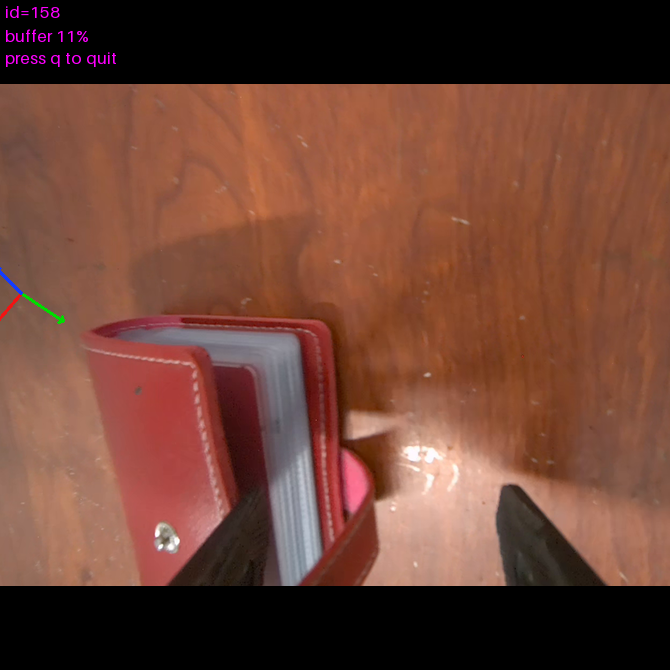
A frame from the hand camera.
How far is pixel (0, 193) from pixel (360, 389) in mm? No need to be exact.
166 mm.
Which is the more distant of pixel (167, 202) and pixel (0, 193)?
Pixel (0, 193).
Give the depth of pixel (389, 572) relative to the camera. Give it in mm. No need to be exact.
131 mm.
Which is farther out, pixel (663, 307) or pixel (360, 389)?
Pixel (360, 389).
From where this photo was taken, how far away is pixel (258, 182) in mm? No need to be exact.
114 mm.
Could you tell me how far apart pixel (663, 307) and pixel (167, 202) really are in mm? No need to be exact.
151 mm.
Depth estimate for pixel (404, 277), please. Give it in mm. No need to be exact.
103 mm.
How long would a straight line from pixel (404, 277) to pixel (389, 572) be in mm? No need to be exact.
97 mm.
